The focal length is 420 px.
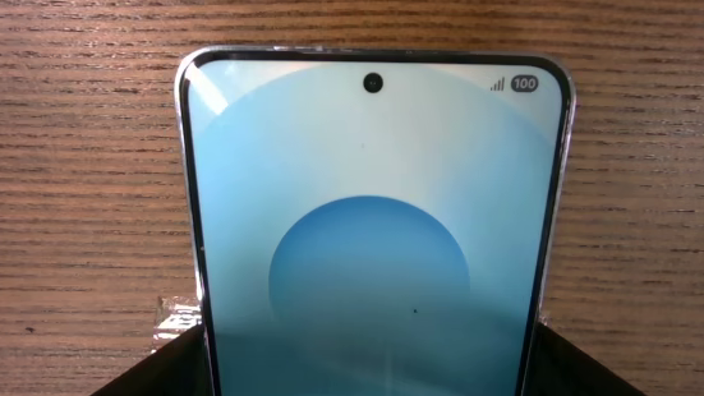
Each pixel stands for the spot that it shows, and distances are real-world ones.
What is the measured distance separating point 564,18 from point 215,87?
0.212 feet

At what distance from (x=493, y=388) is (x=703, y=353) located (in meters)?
0.05

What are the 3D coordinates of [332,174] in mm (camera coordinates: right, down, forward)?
(-3, -4, 75)

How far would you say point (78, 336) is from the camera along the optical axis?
99 mm

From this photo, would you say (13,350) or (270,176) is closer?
(270,176)

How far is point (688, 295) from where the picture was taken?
0.09 m

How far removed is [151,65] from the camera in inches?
3.17

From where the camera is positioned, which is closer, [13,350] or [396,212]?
[396,212]

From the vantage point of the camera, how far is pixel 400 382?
0.289 ft

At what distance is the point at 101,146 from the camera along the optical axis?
0.281 feet

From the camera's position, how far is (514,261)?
80 millimetres

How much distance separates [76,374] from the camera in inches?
4.05

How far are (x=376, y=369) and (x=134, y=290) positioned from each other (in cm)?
5.7

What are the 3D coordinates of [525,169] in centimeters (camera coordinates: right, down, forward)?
(3.2, -0.5, 7.5)

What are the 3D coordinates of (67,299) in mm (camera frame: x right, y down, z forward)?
(-65, 23, 97)

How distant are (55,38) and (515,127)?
8.7cm

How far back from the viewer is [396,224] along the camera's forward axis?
78mm

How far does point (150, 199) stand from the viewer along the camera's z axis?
0.09 metres

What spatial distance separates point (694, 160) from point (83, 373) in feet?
0.48

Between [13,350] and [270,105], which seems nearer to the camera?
[270,105]
